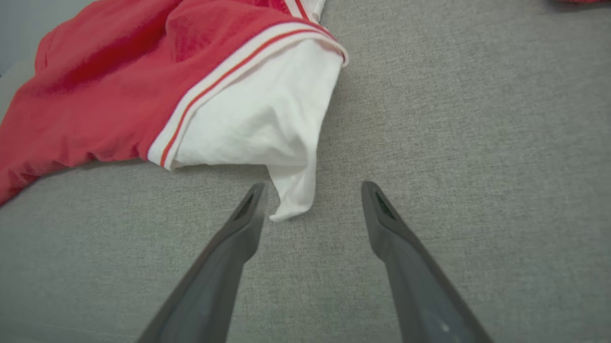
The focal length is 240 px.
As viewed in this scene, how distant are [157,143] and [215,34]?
76mm

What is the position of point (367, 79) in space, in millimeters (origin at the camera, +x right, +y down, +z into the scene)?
(40, -58, 149)

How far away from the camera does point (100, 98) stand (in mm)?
201

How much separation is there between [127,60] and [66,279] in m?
0.197

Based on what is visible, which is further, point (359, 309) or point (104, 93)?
point (104, 93)

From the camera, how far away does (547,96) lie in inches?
4.60

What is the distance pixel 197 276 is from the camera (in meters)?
0.064

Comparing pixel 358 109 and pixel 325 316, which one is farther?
pixel 358 109

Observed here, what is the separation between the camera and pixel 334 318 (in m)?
0.114

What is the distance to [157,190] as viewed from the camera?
0.543 ft

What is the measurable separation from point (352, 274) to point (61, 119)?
26.9 cm

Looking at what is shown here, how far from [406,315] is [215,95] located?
0.125m

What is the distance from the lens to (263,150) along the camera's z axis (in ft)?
0.352

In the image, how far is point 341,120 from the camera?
5.69 inches

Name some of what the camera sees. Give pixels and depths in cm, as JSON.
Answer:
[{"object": "white sleeve", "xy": [291, 204], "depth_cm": 12.1}]

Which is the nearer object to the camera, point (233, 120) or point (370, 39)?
point (233, 120)

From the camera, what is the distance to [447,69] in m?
0.137

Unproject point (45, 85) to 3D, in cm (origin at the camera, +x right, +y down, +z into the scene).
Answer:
(-27.3, -9.0, 23.2)
